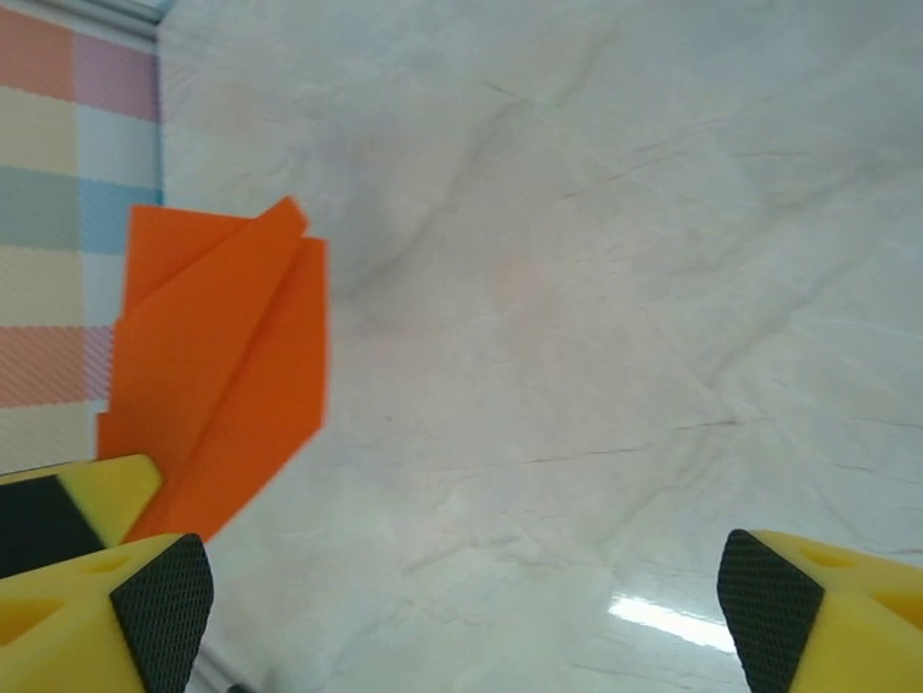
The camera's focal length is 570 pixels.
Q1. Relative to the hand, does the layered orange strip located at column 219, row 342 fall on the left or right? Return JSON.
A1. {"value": "left"}

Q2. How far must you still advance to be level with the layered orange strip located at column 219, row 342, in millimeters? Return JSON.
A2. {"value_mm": 161}

